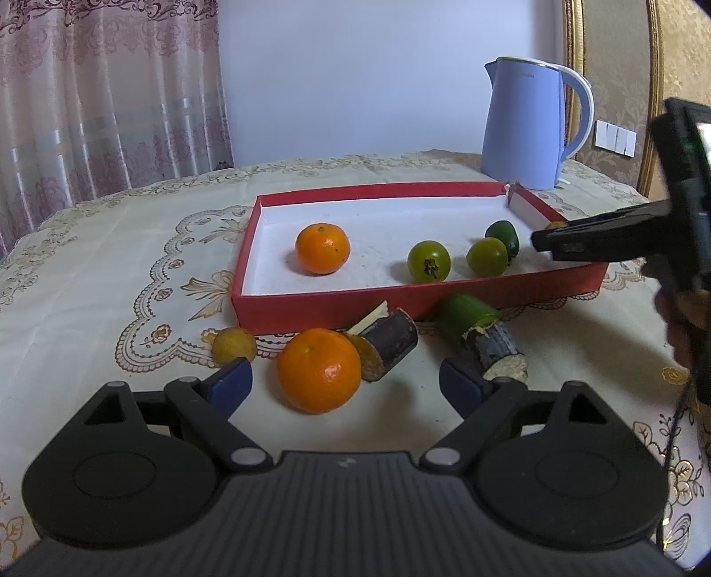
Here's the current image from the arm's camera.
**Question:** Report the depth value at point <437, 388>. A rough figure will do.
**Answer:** 18 cm.

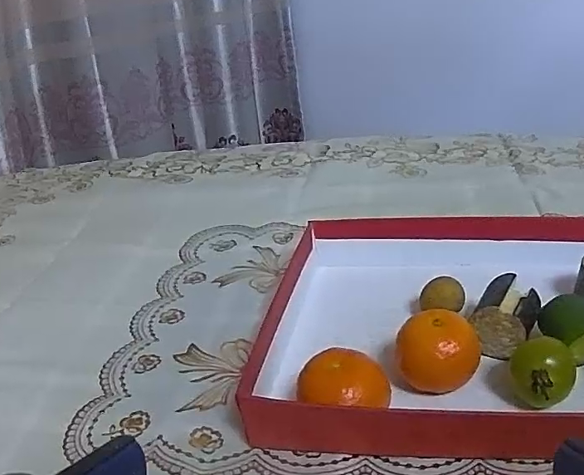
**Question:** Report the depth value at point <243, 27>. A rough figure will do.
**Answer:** 130 cm.

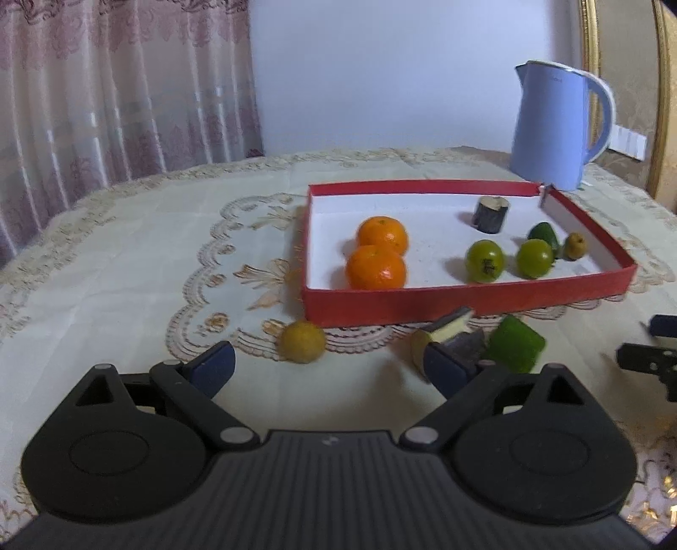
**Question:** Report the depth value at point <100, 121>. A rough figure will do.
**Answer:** 60 cm.

